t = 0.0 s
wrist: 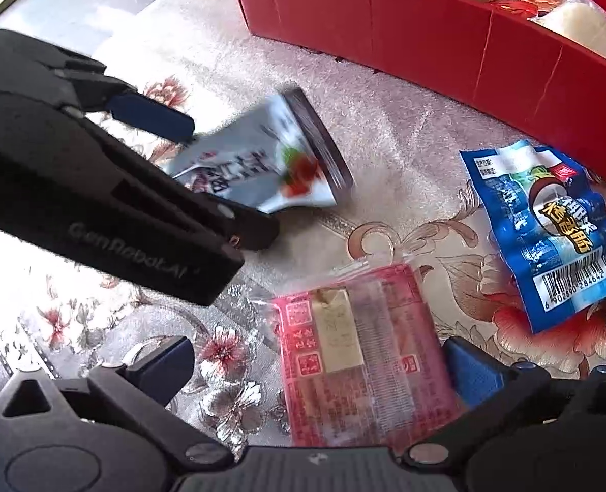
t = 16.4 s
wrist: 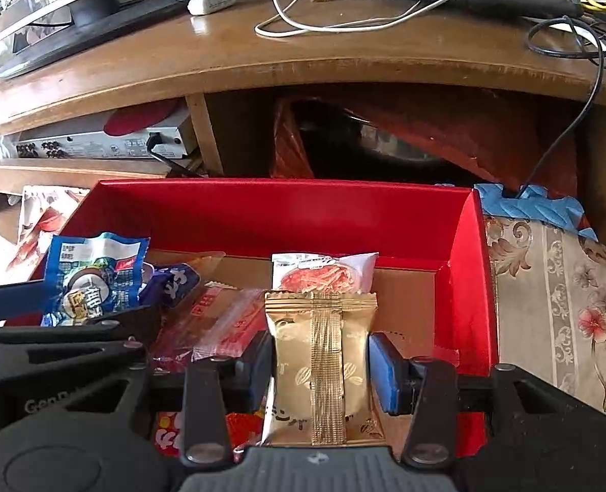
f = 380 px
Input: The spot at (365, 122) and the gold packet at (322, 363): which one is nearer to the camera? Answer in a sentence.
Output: The gold packet at (322, 363) is closer.
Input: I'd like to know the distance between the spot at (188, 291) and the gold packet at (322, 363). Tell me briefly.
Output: 0.131 m or so.
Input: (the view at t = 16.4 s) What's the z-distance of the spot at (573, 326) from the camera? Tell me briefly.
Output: Maybe 0.202 m.
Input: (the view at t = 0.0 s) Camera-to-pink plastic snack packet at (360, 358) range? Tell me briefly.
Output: Depth: 0.128 m.
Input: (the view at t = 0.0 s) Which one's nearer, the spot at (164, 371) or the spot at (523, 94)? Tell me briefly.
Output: the spot at (164, 371)
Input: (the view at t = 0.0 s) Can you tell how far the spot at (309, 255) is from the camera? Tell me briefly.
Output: Approximately 0.171 m.
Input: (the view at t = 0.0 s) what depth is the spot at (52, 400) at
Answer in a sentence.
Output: It's 0.062 m away.
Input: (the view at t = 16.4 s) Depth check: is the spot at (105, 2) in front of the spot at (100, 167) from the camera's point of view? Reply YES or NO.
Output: NO
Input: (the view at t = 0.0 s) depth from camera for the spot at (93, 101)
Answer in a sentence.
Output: The spot at (93, 101) sits about 0.142 m away.
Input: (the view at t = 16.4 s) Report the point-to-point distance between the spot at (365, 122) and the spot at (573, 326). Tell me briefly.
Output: ~0.242 m
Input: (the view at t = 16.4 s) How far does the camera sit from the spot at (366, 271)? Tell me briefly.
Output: 0.230 m, roughly.
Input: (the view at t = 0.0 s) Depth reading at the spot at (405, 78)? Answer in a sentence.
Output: It's roughly 0.201 m from the lens.
